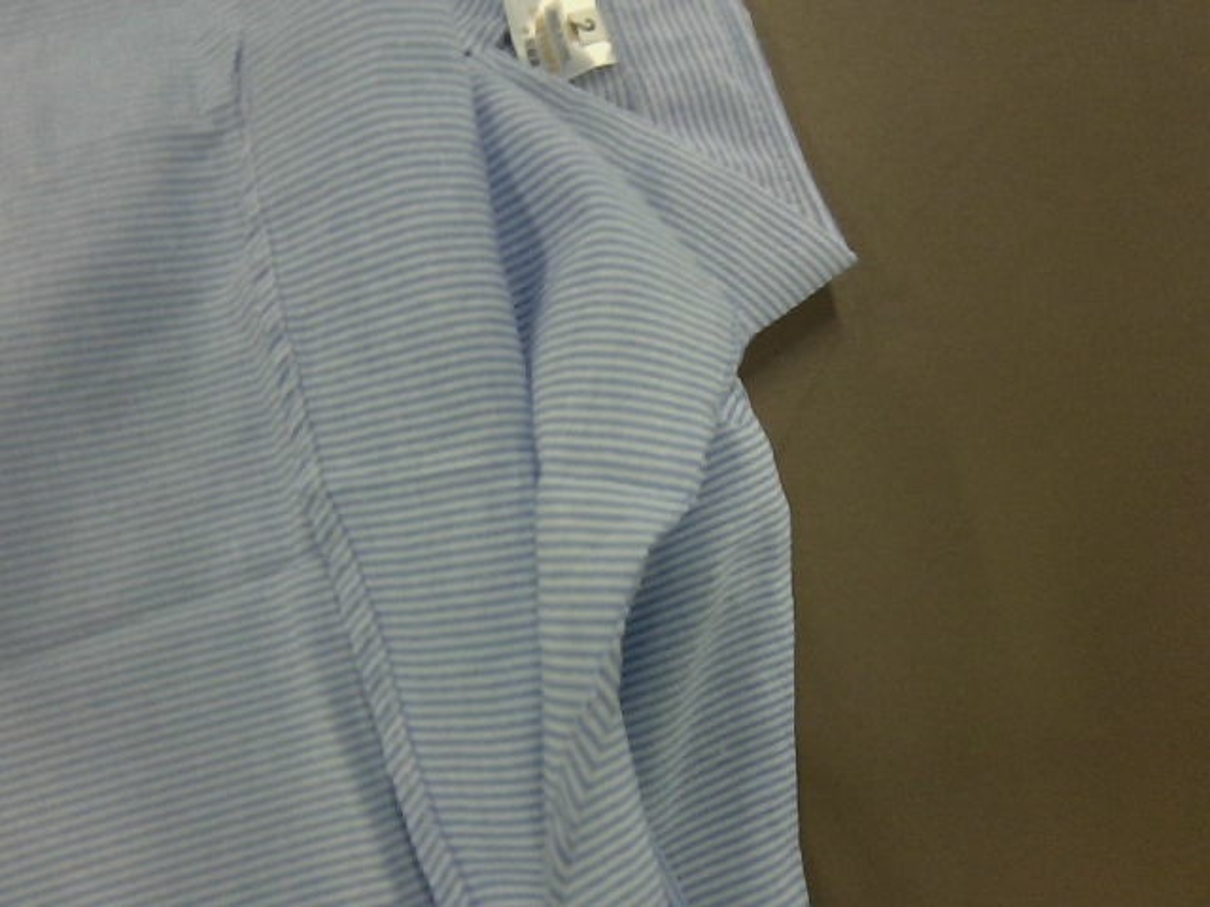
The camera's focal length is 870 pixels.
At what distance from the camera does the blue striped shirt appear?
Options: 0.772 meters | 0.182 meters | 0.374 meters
0.182 meters
